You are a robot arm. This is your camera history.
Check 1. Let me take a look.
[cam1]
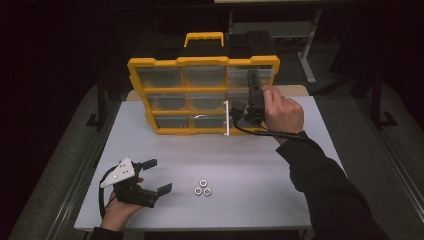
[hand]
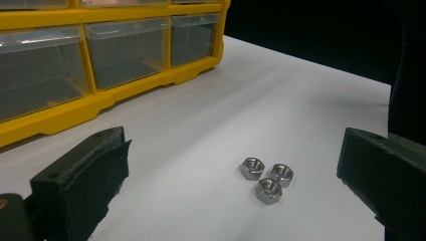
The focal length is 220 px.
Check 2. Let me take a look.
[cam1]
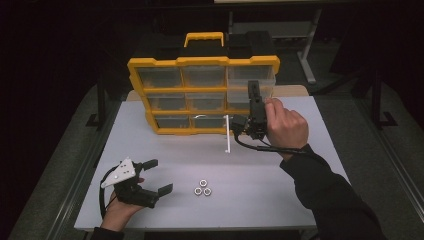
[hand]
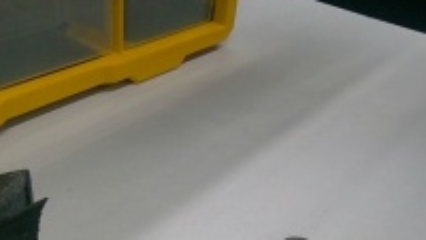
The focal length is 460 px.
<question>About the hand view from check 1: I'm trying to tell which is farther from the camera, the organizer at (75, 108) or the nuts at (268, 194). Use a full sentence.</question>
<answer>Of the organizer at (75, 108) and the nuts at (268, 194), the more distant from the viewpoint is the organizer.</answer>
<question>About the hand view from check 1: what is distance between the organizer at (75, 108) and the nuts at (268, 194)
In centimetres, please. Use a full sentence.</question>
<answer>A string stretched from the organizer at (75, 108) to the nuts at (268, 194) would measure 22.4 cm.</answer>
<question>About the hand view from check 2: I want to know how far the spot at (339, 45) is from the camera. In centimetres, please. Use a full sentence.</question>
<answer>The scene depth at the spot at (339, 45) is 49.9 cm.</answer>
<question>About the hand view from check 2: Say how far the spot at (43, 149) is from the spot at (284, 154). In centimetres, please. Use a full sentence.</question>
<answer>Going straight from the spot at (43, 149) to the spot at (284, 154) covers 15.4 cm.</answer>
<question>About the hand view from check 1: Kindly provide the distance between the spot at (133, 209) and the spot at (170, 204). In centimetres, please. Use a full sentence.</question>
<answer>Taking depth into account, the spot at (133, 209) and the spot at (170, 204) are 3.1 cm apart.</answer>
